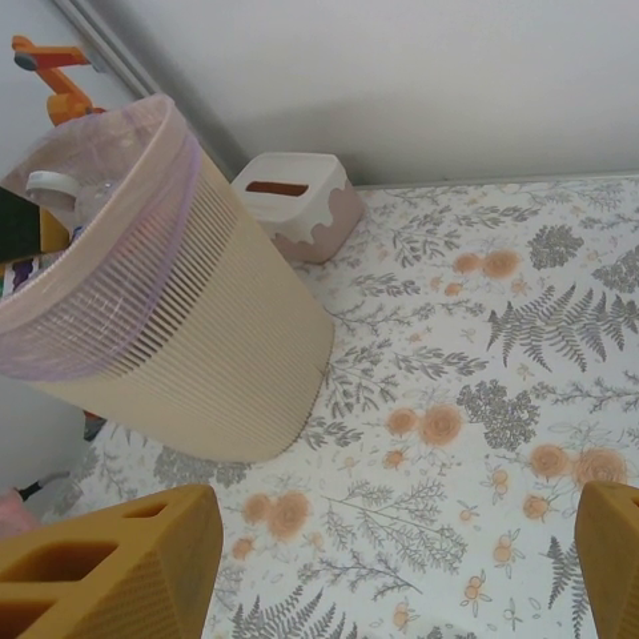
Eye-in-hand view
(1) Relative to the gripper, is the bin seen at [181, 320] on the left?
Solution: yep
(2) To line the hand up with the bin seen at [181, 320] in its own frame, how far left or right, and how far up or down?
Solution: Move 16.6 cm left and 10.8 cm down.
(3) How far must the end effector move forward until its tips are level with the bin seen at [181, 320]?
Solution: Around 29.3 cm forward.
